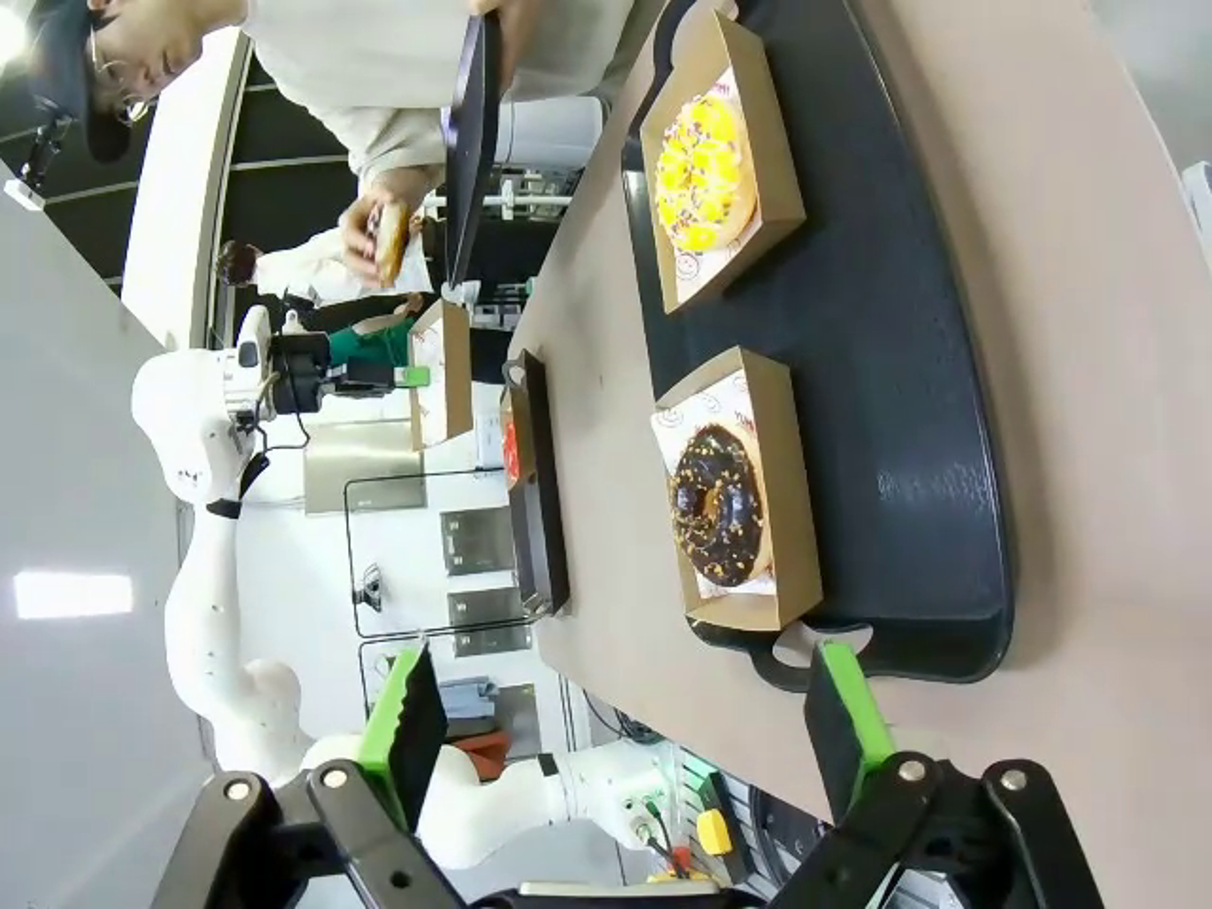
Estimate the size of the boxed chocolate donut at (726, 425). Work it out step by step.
True size ≈ 14.6 cm
Edges: (713, 358), (762, 628)
Size in the image = sqrt((762 - 713)^2 + (628 - 358)^2) = 274 px
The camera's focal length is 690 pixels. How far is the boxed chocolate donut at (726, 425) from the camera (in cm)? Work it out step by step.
Distance from the camera = focal length * true size / size in the image = 690 * 14.6 / 274 = 36.8 cm
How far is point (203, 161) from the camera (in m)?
3.658
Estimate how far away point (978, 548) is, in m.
0.236
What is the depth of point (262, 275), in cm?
226.3
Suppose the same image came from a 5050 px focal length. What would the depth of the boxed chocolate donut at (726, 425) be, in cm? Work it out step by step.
Distance from the camera = focal length * true size / size in the image = 5050 * 14.6 / 274 = 269.1 cm
